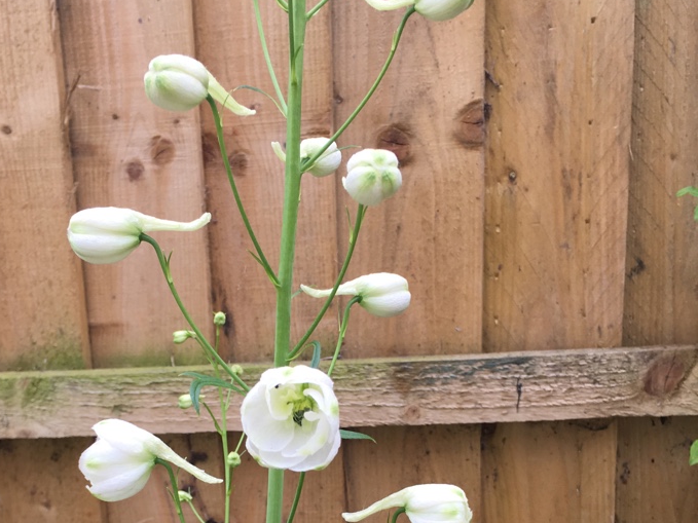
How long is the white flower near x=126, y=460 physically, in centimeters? 4.5 centimeters.
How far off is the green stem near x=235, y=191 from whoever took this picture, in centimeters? 33.8 centimeters.
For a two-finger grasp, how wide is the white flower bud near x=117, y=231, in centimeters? 1.7 centimeters.
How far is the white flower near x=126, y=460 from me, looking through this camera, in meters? 0.354 meters.
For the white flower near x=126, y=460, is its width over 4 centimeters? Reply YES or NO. NO.
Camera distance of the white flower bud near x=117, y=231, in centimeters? 35.6 centimeters.
